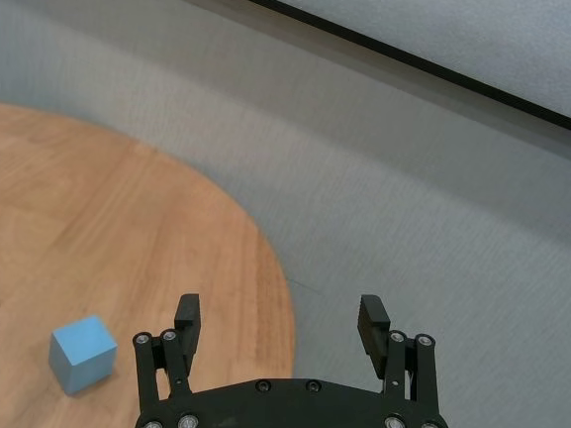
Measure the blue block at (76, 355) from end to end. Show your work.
Actual size: about 4.4 cm
Edge pixels: (51, 369), (112, 337)
Apparent size = sqrt((112 - 51)^2 + (369 - 337)^2) = 69 px
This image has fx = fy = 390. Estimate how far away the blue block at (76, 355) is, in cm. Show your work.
Depth = focal length * actual size / apparent size = 390 * 4.4 / 69 = 24.9 cm
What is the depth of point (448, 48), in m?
0.429
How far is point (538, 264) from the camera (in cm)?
50.9
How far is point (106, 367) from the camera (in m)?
0.255
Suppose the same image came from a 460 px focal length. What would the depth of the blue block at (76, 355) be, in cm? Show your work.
Depth = focal length * actual size / apparent size = 460 * 4.4 / 69 = 29.3 cm
